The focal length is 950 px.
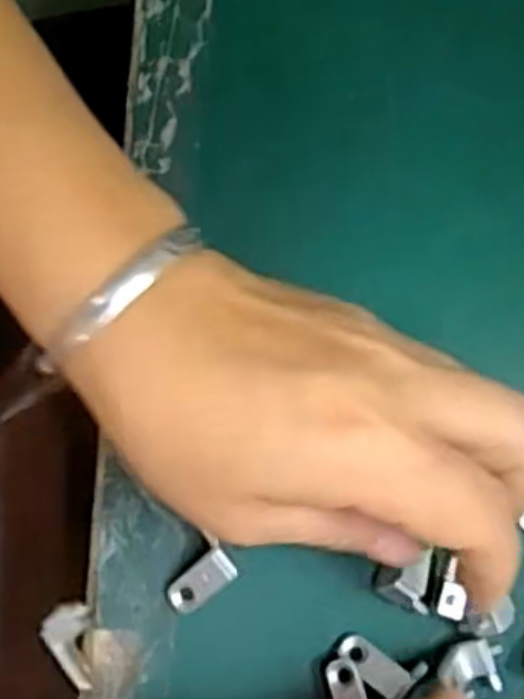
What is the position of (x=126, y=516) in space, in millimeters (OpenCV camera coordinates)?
(-42, 50, 296)

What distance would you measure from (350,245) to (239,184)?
4.2 centimetres

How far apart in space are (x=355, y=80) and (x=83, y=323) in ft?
0.471

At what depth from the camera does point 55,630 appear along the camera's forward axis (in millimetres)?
283

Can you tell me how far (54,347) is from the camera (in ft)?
0.791

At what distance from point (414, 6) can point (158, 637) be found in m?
0.226

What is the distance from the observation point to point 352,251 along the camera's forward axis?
1.027ft

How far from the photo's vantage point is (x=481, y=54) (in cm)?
32.9

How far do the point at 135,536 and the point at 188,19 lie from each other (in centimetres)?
17.2

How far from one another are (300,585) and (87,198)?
0.140 meters

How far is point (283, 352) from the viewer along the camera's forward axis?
0.234m

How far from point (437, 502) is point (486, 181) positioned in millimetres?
134

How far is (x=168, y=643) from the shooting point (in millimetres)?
296

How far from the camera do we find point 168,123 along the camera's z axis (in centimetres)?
30.9

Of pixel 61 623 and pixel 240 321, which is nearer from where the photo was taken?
pixel 240 321

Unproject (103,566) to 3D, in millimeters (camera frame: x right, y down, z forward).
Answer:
(-49, 64, 293)

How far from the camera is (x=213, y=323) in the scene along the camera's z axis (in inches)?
9.27

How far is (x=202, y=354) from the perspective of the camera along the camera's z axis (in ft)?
0.756

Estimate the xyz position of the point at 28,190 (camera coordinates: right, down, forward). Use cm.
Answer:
(-5.9, -4.0, 23.3)
